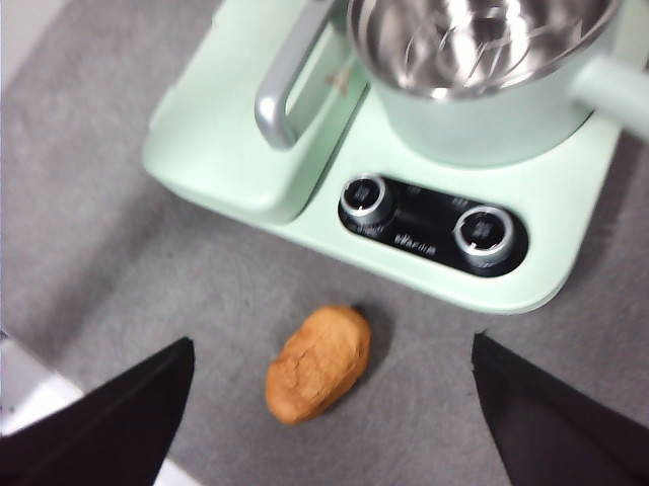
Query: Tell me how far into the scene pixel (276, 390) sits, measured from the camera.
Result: Its depth is about 32.3 cm.
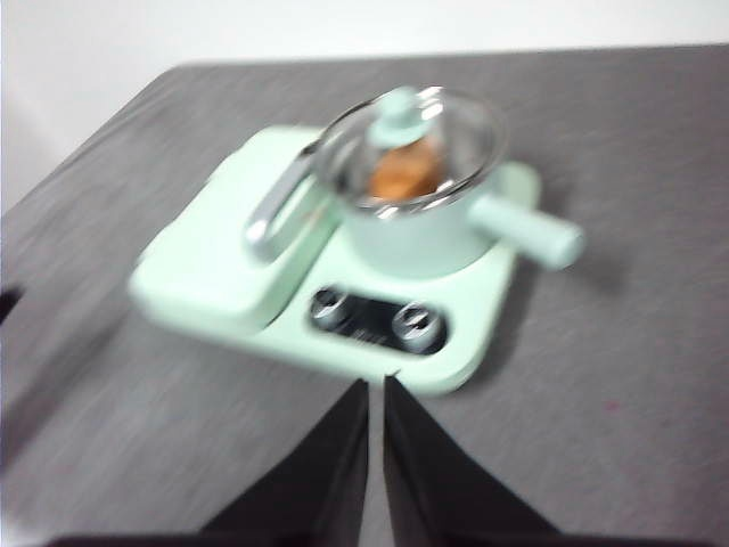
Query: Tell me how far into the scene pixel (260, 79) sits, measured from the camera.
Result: Its depth is about 92.8 cm.
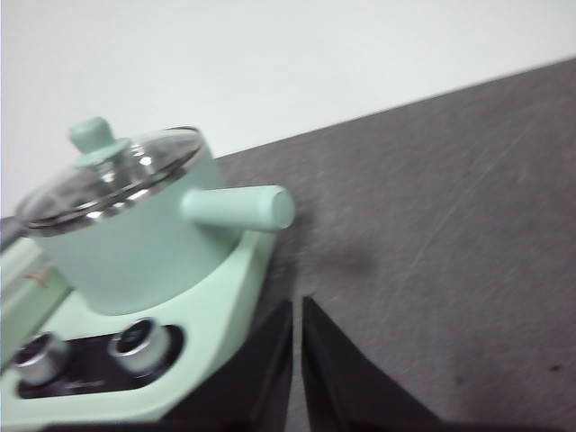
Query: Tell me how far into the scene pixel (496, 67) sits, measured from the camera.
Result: Its depth is about 62.8 cm.
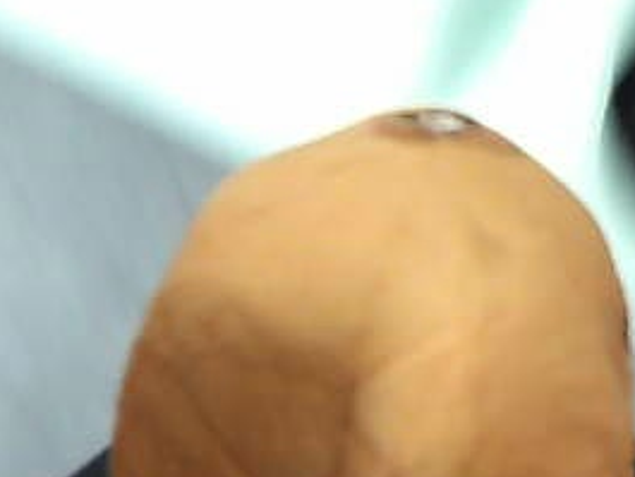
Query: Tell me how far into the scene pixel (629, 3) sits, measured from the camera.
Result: Its depth is about 20.9 cm.
